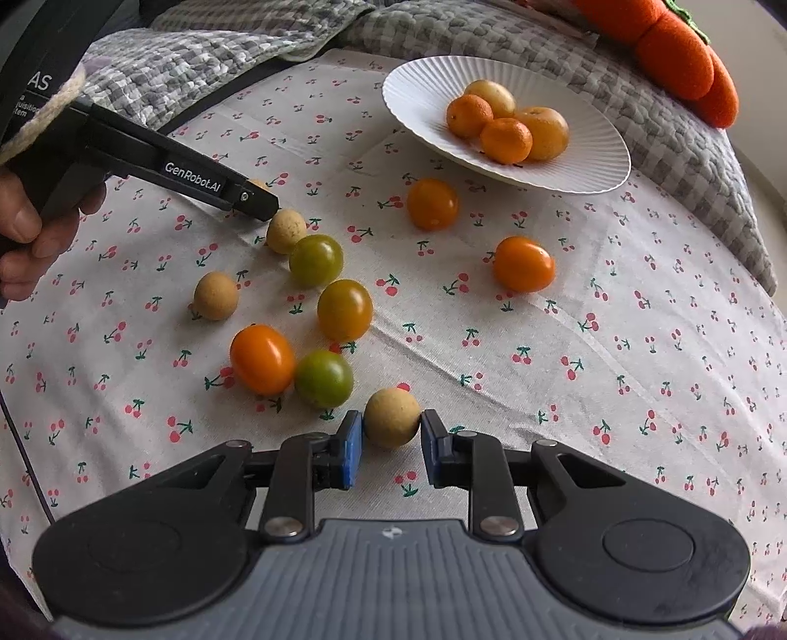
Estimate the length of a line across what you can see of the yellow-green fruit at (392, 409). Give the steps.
Actual size ≈ 2.5 cm
Endpoints: (386, 448), (396, 387)
Size in pixels = √((396 − 386)² + (448 − 387)²) = 62 px
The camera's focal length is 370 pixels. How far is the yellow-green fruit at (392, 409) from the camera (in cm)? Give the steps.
Depth = focal length × actual size / size in pixels = 370 × 2.5 / 62 = 14.9 cm
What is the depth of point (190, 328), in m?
0.19
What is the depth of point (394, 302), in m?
0.20
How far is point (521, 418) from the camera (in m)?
0.18
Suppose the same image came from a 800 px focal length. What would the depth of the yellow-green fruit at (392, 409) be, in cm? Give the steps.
Depth = focal length × actual size / size in pixels = 800 × 2.5 / 62 = 32.3 cm
